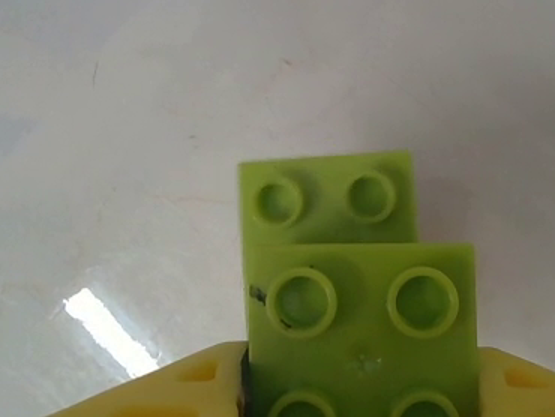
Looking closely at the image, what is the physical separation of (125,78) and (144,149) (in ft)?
0.081

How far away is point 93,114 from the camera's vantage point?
0.202m

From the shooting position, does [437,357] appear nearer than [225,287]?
Yes

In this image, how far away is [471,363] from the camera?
7.5 centimetres

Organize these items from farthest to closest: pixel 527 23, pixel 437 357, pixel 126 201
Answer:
pixel 126 201 > pixel 527 23 > pixel 437 357

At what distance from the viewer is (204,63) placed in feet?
0.633

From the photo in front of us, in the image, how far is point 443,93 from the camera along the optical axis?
175 millimetres

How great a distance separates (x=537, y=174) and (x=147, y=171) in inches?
4.83

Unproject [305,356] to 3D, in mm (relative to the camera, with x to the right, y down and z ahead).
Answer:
(4, 19, 79)

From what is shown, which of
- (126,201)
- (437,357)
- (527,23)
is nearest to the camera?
(437,357)

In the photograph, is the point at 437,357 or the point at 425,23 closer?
the point at 437,357

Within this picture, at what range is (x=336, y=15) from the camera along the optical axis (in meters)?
0.183

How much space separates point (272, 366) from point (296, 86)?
120mm

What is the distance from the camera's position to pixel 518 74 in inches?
6.68

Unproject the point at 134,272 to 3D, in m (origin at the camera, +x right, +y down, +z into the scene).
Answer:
(-0.045, 0.020, 0.198)

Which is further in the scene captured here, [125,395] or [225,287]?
[225,287]

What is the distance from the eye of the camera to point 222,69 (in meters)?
0.191

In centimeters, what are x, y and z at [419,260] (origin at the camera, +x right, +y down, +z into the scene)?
(1.9, 0.7, 7.7)

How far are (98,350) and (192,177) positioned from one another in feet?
0.207

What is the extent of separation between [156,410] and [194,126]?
130 mm

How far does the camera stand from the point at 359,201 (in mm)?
89

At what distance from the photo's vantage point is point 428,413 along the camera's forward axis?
2.98 inches

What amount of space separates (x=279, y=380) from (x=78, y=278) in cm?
13.8
